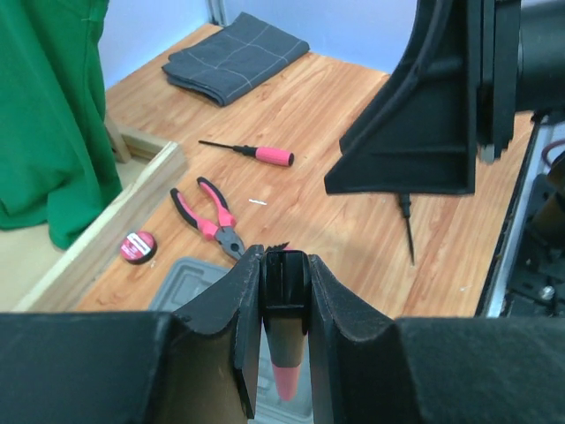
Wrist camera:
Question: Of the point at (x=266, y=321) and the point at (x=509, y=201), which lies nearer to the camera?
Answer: The point at (x=266, y=321)

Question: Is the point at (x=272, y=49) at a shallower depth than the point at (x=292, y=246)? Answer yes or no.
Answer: No

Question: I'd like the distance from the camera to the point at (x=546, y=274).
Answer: About 38.3 centimetres

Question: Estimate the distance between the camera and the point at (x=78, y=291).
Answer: About 39.5 centimetres

